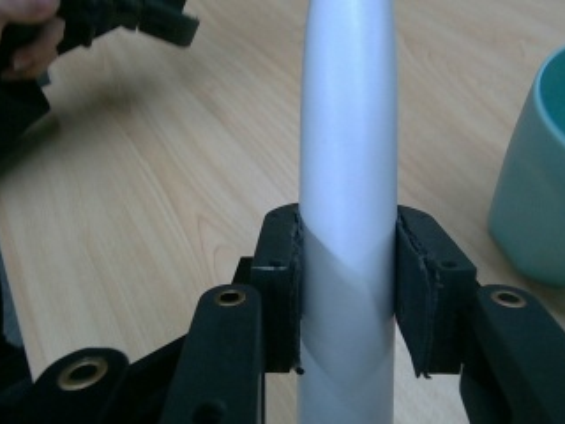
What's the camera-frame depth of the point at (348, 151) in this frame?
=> approximately 3.4 inches
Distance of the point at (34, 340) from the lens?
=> approximately 9.5 inches
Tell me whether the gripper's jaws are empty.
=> No, the jaws are holding something.
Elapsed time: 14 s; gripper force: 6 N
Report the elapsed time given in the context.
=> The elapsed time is 14 s.
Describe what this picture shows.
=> A black gripper holds a smooth white cylindrical object upright over a light wood-grain table, with a teal container at the right and a hand with a black device at the upper left.
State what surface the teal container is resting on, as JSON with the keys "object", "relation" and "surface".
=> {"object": "teal container", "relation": "on", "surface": "light wood-grain tabletop"}
